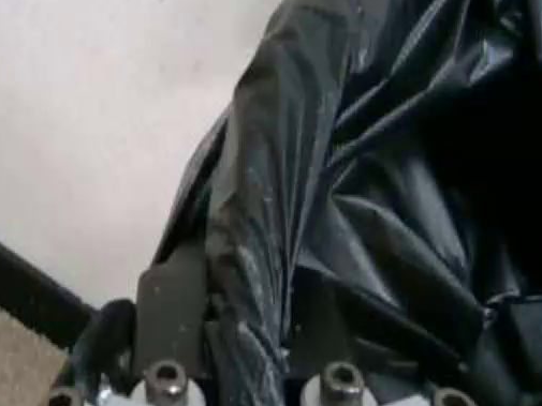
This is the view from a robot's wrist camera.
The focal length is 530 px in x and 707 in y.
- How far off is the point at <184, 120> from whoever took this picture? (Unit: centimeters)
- The point at <184, 120> sits about 51.4 centimeters away.
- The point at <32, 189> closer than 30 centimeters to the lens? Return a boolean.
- false
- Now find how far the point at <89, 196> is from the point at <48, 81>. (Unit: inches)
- The distance is about 3.8 inches.
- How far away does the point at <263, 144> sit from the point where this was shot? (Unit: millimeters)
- The depth is 132 millimeters.
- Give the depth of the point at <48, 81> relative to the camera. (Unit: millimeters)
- Maybe 476 millimeters.
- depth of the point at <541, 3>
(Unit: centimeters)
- 18.4 centimeters, roughly.
